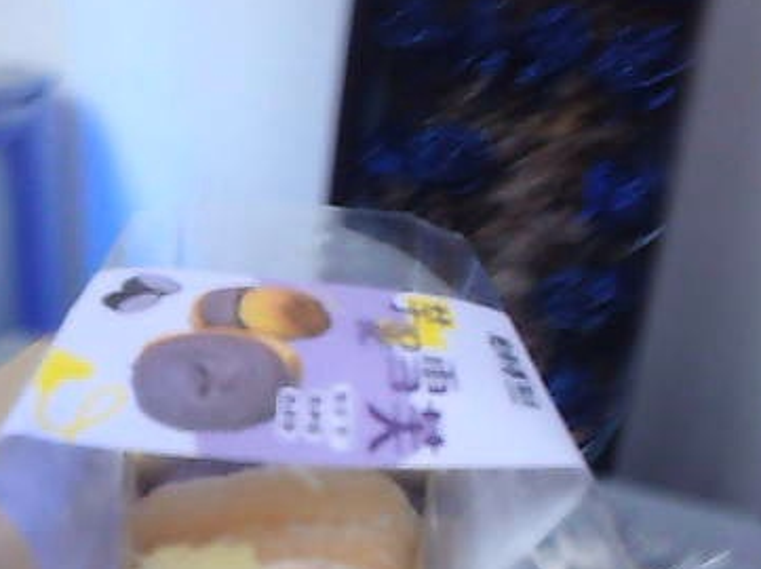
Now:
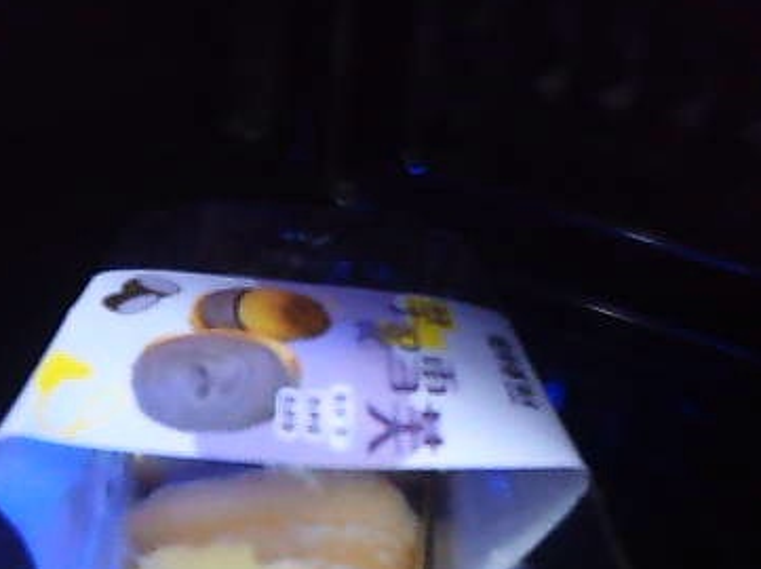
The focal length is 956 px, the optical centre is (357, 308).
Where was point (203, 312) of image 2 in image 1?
moved
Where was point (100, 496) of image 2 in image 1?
moved
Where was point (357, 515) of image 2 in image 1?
moved
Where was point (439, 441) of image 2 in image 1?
moved
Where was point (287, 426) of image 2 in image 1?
moved
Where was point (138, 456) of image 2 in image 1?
moved
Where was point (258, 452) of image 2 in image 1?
moved
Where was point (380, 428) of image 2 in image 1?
moved
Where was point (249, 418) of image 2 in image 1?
moved
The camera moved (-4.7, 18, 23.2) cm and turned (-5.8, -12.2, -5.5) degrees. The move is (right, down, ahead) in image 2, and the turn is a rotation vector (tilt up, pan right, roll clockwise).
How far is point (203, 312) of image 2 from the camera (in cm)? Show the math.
In image 1: it moved, so can't triangulate
Depth ≈ 11.5 cm
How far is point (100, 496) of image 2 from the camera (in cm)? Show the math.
In image 1: it moved, so can't triangulate
Depth ≈ 9.0 cm
